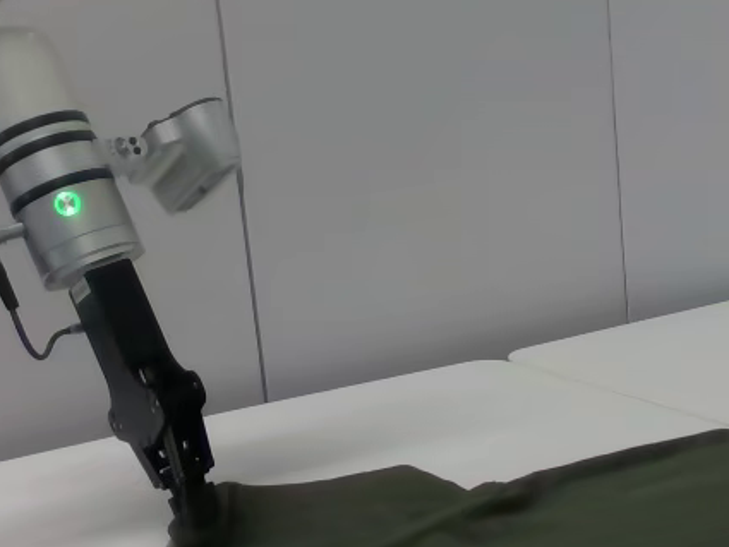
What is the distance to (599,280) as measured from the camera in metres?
1.044

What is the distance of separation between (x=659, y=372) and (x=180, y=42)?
1.551 ft

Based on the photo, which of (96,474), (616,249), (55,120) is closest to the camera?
(55,120)

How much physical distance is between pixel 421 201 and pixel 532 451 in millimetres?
341

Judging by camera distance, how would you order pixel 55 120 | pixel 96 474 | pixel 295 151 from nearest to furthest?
pixel 55 120 → pixel 96 474 → pixel 295 151

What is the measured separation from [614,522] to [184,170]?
0.311m

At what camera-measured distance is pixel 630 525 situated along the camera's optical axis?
537mm

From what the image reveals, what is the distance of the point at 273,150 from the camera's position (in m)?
0.897

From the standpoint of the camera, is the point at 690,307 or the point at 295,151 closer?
the point at 295,151

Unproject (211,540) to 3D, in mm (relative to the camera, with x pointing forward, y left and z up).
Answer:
(553, 81, -141)

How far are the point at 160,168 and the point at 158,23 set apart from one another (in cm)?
28.1

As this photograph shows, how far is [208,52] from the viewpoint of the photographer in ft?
2.841

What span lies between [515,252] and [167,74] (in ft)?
1.216

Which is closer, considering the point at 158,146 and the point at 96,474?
the point at 158,146

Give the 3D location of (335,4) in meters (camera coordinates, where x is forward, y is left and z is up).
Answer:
(0.905, 0.025, 0.236)

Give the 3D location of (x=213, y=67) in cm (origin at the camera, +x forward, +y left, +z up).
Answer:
(86.9, 12.7, 17.3)

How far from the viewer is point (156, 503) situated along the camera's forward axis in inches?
25.40

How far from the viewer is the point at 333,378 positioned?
939mm

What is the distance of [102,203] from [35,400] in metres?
0.335

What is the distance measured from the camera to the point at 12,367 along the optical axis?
83.1 cm

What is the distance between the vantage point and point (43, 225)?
550mm

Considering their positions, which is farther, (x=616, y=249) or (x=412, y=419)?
(x=616, y=249)

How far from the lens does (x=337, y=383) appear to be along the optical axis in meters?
0.940
